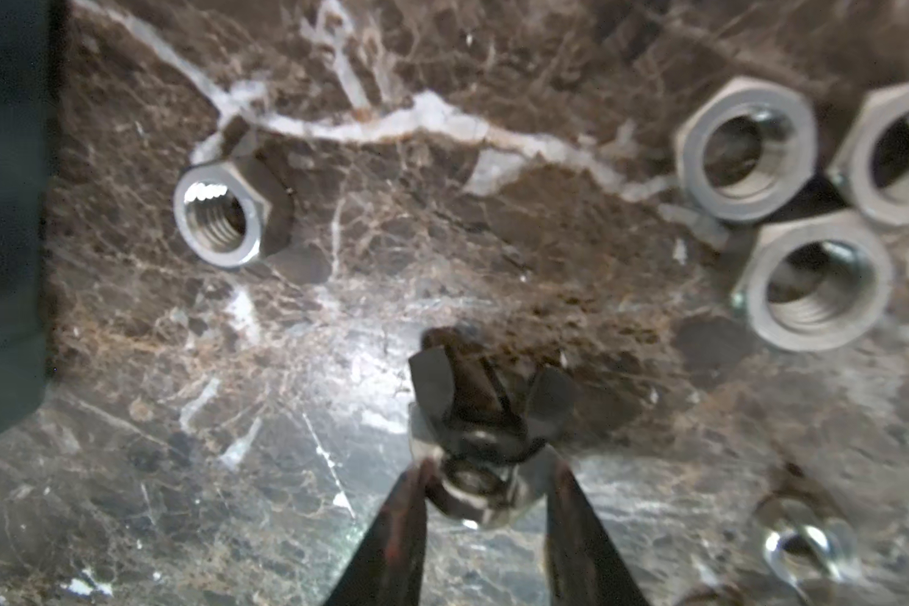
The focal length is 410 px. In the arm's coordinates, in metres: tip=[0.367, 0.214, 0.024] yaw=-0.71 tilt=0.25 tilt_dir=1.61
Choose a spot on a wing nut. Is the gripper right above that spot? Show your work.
Wing nut: at (484, 445)
Spot straight below the gripper: (486, 491)
Gap right in the image: about -0.001 m
Gap up in the image: about 0.011 m
Image right, in the arm's axes = (cos(yaw), sin(yaw)) = (cos(-0.71), sin(-0.71)) = (0.758, -0.652)
Image up, in the arm's axes = (-sin(yaw), cos(yaw)) = (0.652, 0.758)
Move = gap right * image right + gap up * image up = -0.001 * (0.758, -0.652) + 0.011 * (0.652, 0.758) = (0.006, 0.009) m
New position = tip + move = (0.367, 0.214) + (0.006, 0.009) = (0.373, 0.223) m
Length of the move = sqrt(0.006^2 + 0.009^2) = 0.011 m
Lined up (within 0.02 m)? 0.011 < 0.02, so yes
